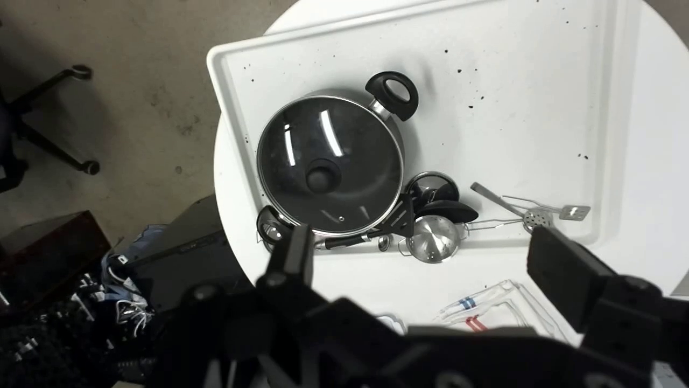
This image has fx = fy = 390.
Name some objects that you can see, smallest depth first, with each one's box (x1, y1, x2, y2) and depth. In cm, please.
1. small round pot lid: [257, 96, 403, 235], 60.6 cm
2. white plastic tray: [207, 0, 617, 244], 64.3 cm
3. metal slotted spatula: [503, 196, 592, 221], 70.6 cm
4. black spatula: [316, 194, 415, 250], 74.2 cm
5. clear plastic bag: [434, 280, 566, 341], 81.6 cm

